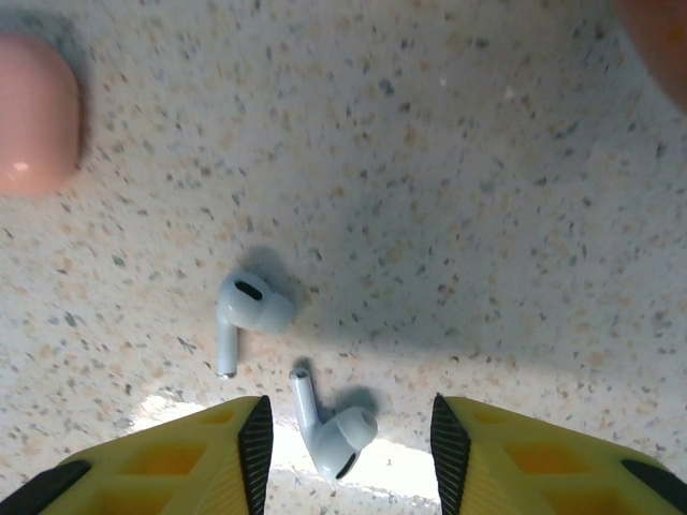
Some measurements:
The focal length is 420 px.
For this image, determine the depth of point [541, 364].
Roughly 122 millimetres
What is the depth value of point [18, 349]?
Roughly 140 millimetres
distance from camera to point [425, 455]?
Roughly 129 millimetres
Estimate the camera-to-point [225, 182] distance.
Roughly 127 millimetres
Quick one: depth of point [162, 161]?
Roughly 128 millimetres
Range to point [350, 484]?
Roughly 132 millimetres
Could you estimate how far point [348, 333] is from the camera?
Roughly 127 millimetres
